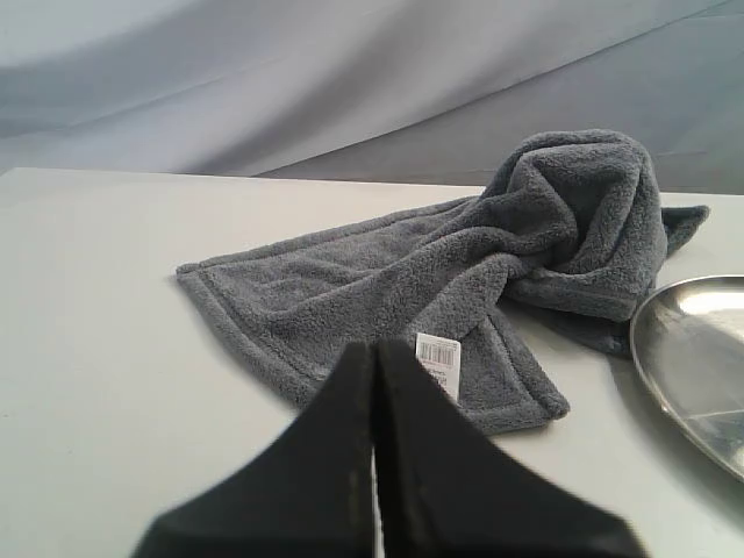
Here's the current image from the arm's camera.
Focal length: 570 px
How big is the sideways gap from the hand to the white tag at <438, 355>, and which way (inches)? Count right as positive.
=> +1.8
If we only count the gripper's forward direction, how far is the white tag at <438, 355> from the fingertips (inches)?
=> 9.9
